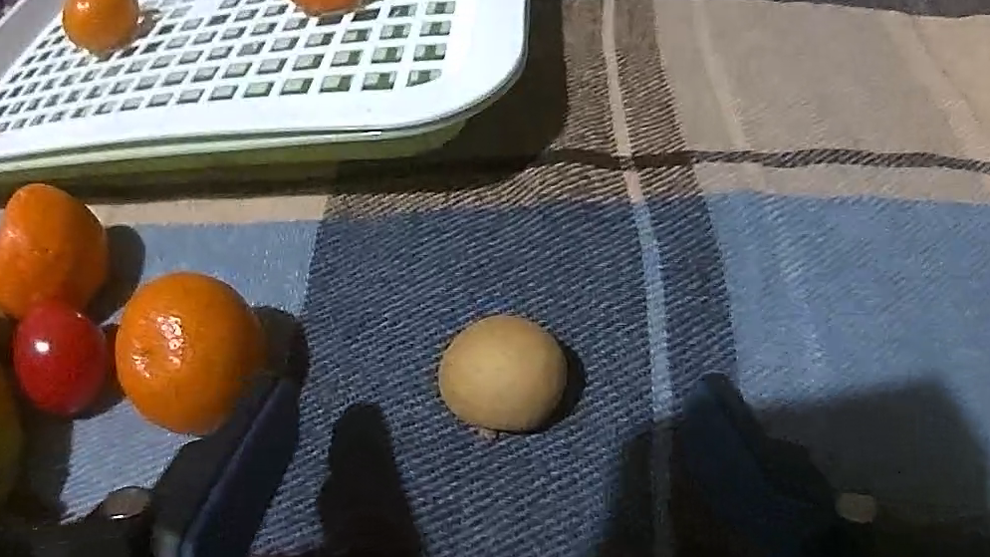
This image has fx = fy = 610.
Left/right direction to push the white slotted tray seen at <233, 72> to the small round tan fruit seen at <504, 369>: right.
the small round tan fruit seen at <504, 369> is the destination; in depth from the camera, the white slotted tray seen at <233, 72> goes closer
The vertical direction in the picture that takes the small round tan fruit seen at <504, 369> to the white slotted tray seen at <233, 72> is up.
